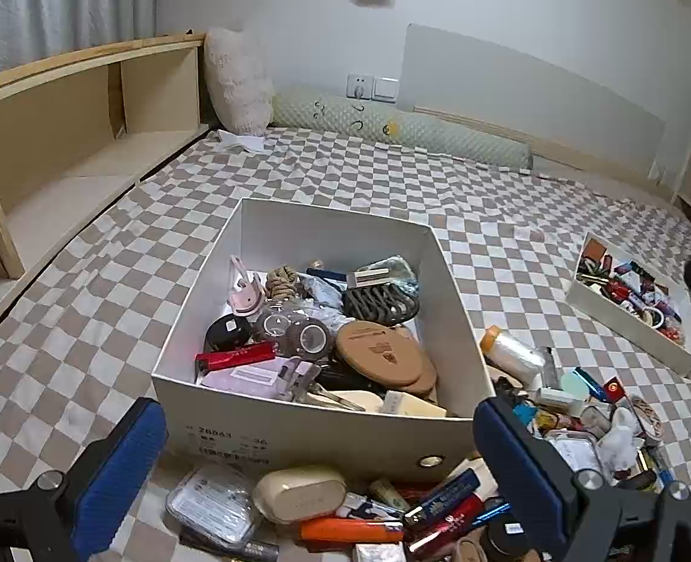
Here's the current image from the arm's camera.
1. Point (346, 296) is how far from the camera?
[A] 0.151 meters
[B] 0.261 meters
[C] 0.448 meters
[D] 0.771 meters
[C]
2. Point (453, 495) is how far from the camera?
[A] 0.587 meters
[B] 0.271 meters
[B]
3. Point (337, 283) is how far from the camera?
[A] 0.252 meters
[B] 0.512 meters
[B]
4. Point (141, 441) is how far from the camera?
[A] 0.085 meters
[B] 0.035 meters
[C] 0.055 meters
[A]
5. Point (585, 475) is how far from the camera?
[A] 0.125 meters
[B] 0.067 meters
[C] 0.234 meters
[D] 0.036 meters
[B]
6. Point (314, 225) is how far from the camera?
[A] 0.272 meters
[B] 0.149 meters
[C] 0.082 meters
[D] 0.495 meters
[D]
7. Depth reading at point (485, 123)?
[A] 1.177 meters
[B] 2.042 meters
[A]
